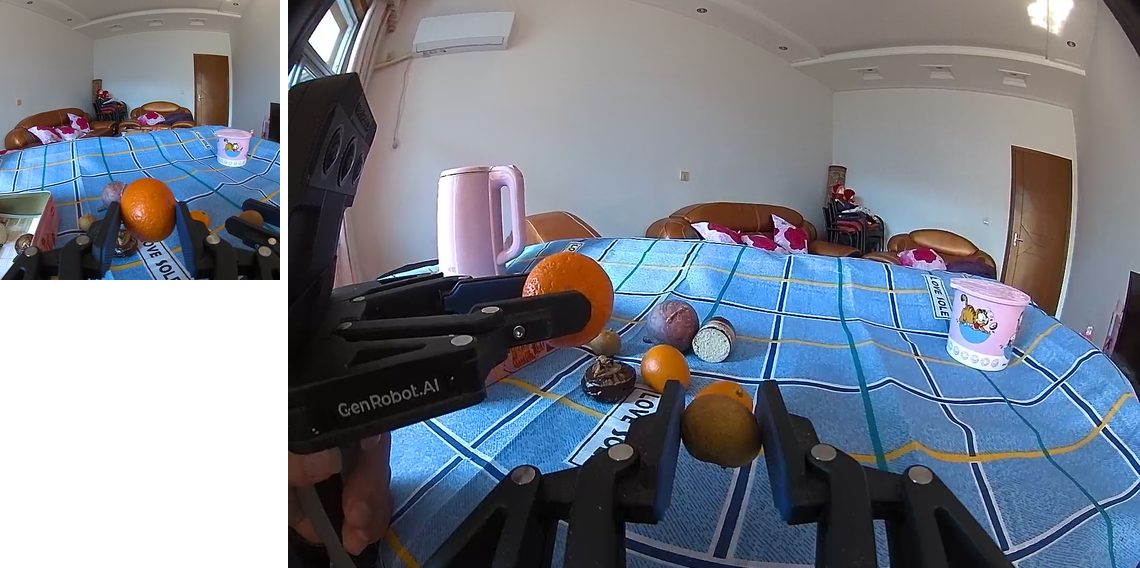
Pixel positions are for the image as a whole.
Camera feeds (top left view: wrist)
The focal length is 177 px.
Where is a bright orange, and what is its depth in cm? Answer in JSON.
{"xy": [148, 209], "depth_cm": 10.6}
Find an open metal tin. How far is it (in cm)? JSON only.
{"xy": [17, 204], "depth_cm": 22.7}
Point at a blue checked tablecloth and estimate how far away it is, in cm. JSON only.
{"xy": [124, 166], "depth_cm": 41.6}
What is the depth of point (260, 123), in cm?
263.3
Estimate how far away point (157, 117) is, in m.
3.465
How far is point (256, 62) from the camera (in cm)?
237.5
